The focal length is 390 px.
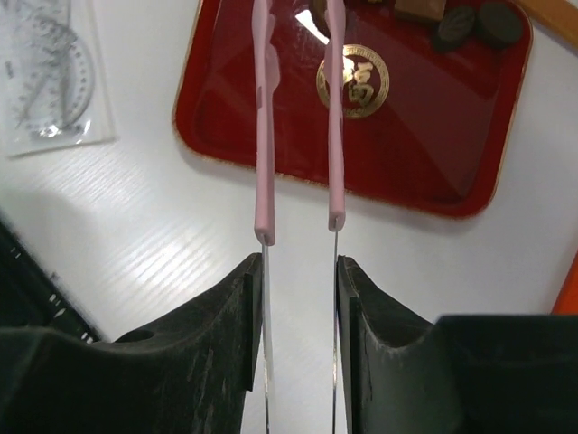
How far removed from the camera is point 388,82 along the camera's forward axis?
11.57 inches

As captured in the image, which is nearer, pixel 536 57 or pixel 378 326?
pixel 378 326

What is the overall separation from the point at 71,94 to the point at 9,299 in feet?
0.522

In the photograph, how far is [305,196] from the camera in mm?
301

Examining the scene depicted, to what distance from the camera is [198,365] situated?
6.6 centimetres

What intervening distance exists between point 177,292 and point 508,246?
26.0 cm

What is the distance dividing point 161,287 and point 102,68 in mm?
171

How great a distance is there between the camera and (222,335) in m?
0.082

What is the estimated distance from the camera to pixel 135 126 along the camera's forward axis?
1.002 ft

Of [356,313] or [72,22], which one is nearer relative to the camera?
[356,313]

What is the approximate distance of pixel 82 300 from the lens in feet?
1.017

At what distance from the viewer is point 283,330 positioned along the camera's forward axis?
0.304 m

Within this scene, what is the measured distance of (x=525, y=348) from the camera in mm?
31

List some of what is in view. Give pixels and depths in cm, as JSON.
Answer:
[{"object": "dark red tray", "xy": [433, 118], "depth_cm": 29.3}]

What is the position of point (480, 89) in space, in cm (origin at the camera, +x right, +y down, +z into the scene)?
(14.8, -9.8, 29.1)

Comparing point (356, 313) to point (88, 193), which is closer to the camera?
point (356, 313)

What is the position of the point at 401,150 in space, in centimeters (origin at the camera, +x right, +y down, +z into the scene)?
(8.7, -5.1, 29.5)

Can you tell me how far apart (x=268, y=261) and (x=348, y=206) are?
0.074 metres
